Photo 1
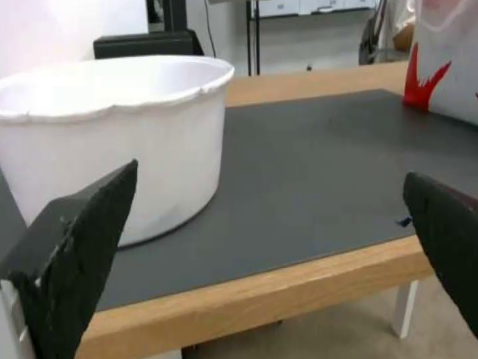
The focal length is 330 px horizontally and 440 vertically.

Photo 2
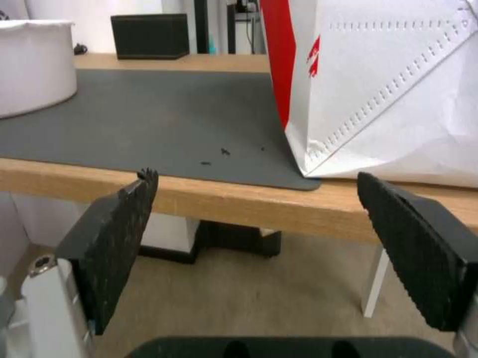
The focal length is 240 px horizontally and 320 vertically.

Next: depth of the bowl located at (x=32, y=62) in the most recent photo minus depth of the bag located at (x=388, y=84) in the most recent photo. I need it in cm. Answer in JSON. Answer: {"estimate_cm": 17.1}
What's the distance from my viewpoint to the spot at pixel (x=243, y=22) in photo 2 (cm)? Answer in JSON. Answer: {"estimate_cm": 184.9}
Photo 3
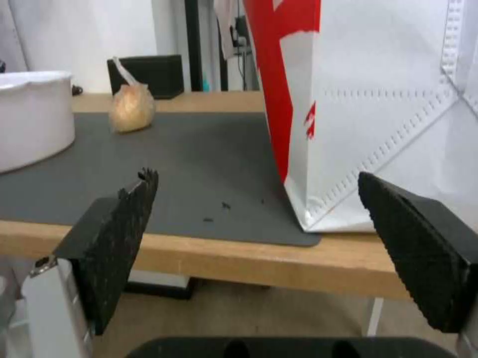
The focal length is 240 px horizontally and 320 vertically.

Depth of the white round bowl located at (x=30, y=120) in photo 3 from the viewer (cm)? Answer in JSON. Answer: {"estimate_cm": 35.8}
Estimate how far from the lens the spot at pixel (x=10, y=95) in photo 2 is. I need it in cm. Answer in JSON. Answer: {"estimate_cm": 34.8}
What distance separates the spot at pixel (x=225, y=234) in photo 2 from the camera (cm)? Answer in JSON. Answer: {"estimate_cm": 124.0}
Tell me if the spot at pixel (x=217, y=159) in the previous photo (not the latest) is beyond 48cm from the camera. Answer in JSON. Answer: {"estimate": false}
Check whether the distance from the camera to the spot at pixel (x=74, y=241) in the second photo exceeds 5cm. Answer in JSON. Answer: {"estimate": true}
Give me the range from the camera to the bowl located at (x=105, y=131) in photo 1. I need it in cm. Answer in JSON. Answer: {"estimate_cm": 22.9}
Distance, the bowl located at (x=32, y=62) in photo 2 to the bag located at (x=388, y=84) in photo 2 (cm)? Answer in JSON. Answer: {"estimate_cm": 45.9}
